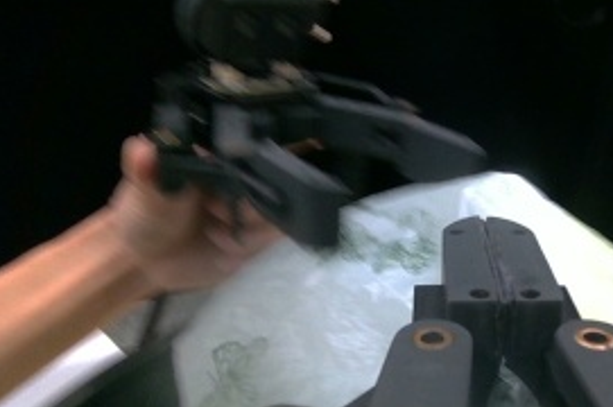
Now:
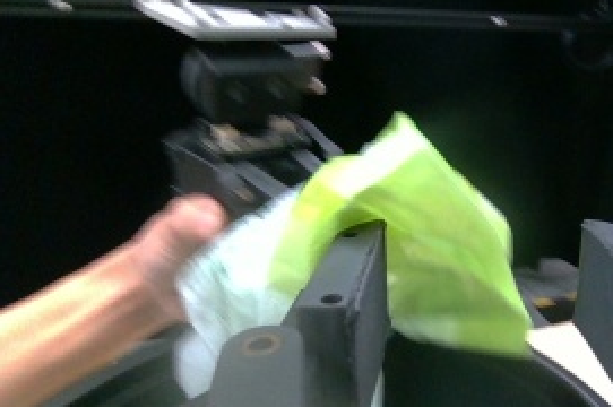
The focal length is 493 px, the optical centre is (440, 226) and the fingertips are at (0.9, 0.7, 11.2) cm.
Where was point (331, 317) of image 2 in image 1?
[429, 384]
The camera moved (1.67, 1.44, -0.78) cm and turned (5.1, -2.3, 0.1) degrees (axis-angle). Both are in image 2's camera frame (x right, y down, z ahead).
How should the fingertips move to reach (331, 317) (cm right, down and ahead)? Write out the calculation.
In image 1: (429, 384)
Lens distortion: small
Without the rotation = (429, 384) rotated by (-5.1, 2.3, -0.1) degrees = (449, 434)
Shift in x = 449 - 331 = 118 px
Pixels from centre = 449 - 440 = 9 px
Depth = (focal length * move right - pixels from centre * move ahead) / shift = (493 * 1.67 - 9 * (-0.78)) / 118 = (823.31 - (-7.02)) / 118 = 830.33 / 118 = 7.0 cm
Right of the camera = (x - centre x) * depth / focal length = (331 - 440) * 7.0 / 493 = -1.5 cm
Down from the camera = (y - centre y) * depth / focal length = (317 - 226) * 7.0 / 493 = 1.3 cm
From the fingertips = (right, down, depth) - fingertips = (-1.5, 1.3, 7.0) - (0.9, 0.7, 11.2) = (-2.4, 0.6, -4.2) cm
Between the fingers? maybe
